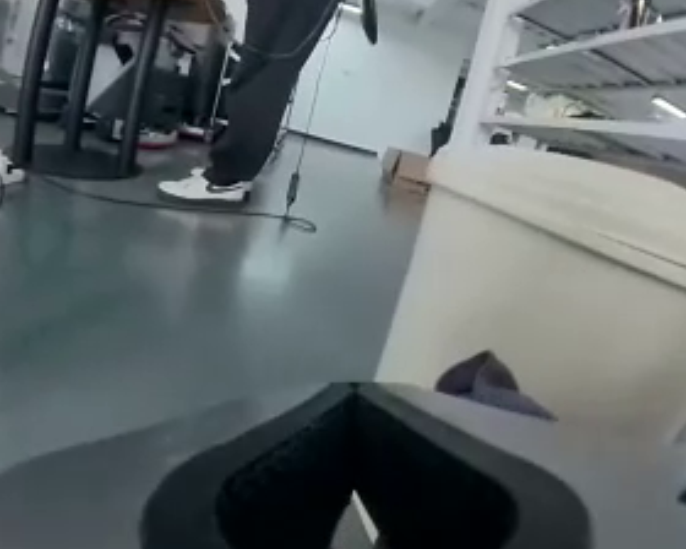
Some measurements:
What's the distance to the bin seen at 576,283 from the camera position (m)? The depth is 0.19m.
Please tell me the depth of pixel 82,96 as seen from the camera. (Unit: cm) The camera is 133cm from pixel 82,96.
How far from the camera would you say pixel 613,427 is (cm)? Somewhere near 19cm.
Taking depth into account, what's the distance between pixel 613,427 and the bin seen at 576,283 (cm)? Best guess: 9cm.
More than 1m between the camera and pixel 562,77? Yes
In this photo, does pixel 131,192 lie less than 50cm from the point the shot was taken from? No
